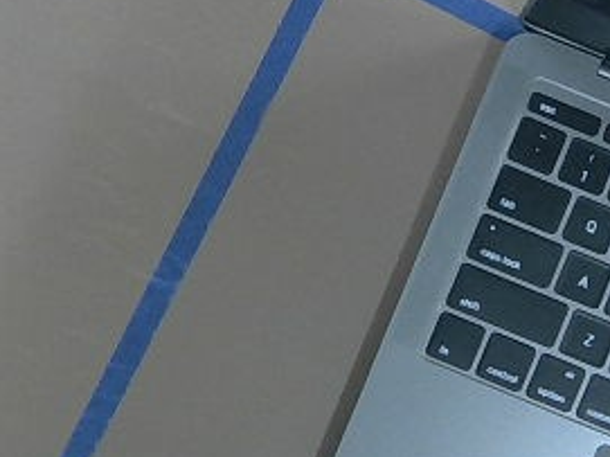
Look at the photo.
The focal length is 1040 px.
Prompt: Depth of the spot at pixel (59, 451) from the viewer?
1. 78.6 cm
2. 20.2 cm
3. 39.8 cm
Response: 3. 39.8 cm

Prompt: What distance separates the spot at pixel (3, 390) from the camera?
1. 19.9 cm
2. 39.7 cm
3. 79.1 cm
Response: 2. 39.7 cm

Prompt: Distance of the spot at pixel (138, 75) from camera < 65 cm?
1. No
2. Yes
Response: 2. Yes

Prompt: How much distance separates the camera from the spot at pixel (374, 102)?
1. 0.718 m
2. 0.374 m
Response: 2. 0.374 m

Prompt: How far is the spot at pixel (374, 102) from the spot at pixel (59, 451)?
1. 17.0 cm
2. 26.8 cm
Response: 1. 17.0 cm

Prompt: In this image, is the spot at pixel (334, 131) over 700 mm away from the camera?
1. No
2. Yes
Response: 1. No

